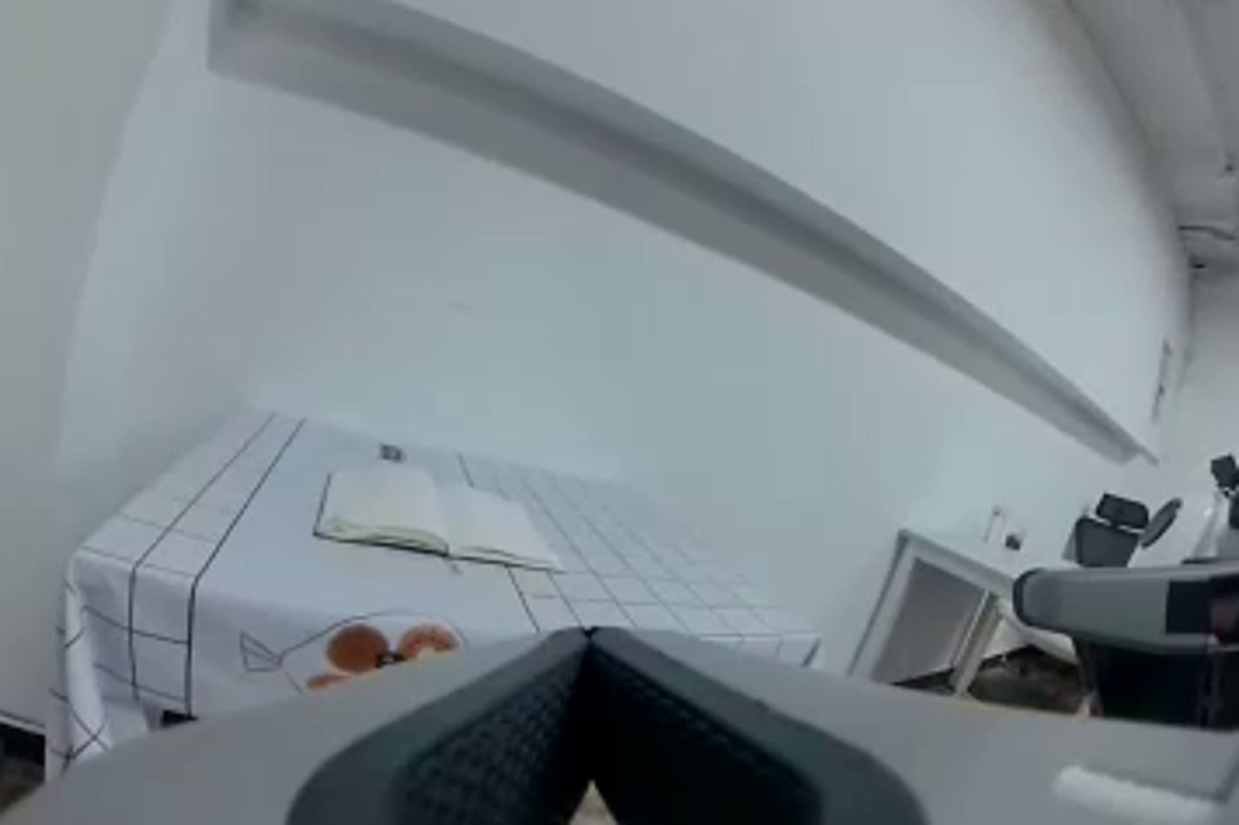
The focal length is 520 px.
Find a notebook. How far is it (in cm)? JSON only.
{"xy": [388, 503], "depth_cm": 61.7}
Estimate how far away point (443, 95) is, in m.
0.910
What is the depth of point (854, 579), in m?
1.600
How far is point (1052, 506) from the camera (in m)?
2.254
